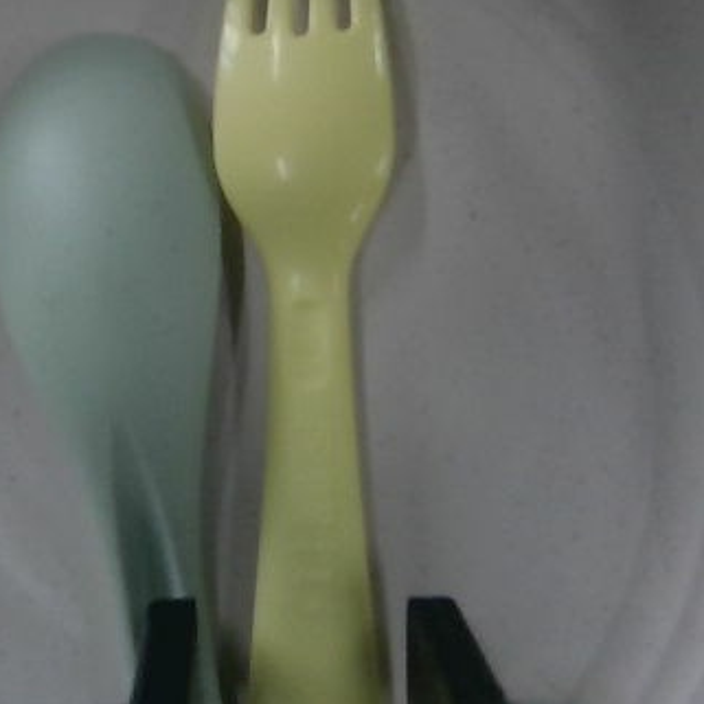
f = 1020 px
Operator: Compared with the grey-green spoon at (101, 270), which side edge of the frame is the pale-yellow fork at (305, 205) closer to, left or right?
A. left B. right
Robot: B
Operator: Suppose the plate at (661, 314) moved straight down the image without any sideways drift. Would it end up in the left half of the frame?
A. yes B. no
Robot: B
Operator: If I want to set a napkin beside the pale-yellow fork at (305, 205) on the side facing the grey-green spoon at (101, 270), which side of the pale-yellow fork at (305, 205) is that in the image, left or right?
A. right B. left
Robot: B
